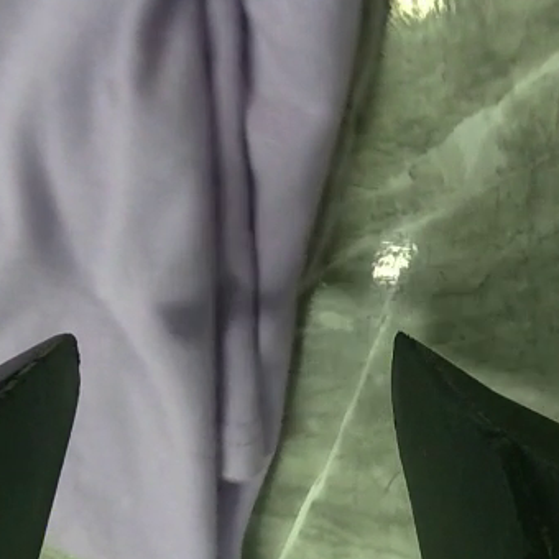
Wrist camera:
How far left/right must the TCP travel to sit in line with the purple cloth at 23,110 (cm)?

left: 5.3

How far must I push the gripper forward so the fingertips line up with the purple cloth at 23,110 (cm)? Digits only.

5.1

